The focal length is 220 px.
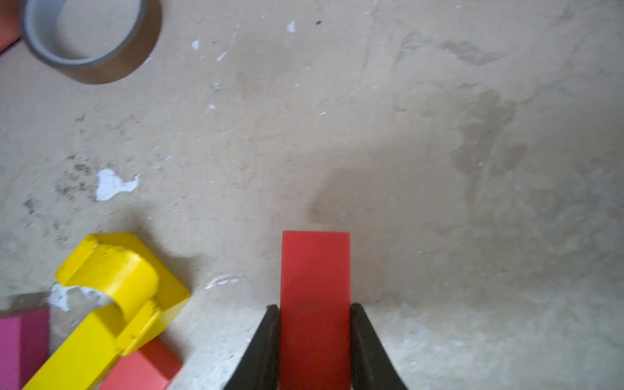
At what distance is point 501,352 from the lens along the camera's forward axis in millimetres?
130

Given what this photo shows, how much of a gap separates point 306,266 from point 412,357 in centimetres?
9.7

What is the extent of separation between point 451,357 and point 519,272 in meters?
0.06

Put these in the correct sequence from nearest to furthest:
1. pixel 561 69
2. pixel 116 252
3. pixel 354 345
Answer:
1. pixel 354 345
2. pixel 116 252
3. pixel 561 69

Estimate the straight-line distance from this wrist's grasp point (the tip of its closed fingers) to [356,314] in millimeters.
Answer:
22

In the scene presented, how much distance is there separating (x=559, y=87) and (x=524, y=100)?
25 millimetres

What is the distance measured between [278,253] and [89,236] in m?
0.10

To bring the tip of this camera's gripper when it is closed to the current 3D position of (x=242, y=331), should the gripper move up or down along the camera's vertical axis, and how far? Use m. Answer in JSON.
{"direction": "down", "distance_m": 0.030}

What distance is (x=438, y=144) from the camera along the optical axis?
14.5 centimetres

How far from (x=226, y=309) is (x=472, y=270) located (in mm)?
155

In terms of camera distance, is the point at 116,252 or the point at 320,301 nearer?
the point at 320,301

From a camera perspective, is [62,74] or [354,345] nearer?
[354,345]

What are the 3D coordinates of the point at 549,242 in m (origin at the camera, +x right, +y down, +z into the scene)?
(0.147, 0.028, 0.135)

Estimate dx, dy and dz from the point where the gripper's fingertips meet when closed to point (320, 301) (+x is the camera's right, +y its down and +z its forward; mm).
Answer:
(5, -10, -6)

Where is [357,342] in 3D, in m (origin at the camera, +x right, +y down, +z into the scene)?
(0.015, 0.047, 0.074)

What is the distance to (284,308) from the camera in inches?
3.45

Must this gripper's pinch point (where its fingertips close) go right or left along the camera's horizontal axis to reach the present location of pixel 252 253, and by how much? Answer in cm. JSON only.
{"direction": "left", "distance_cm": 3.7}

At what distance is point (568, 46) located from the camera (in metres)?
0.15

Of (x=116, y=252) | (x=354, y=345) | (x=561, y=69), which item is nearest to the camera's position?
(x=354, y=345)

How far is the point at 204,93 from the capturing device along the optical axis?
0.515 ft

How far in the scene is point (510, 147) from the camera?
14.3cm

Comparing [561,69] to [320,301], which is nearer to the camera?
[320,301]

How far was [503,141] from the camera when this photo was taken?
144 mm

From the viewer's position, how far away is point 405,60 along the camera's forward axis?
0.15m

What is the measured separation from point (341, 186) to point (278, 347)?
9.1 cm

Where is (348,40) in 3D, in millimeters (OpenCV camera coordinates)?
(26, -103, 157)

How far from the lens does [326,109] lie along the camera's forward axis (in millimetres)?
151
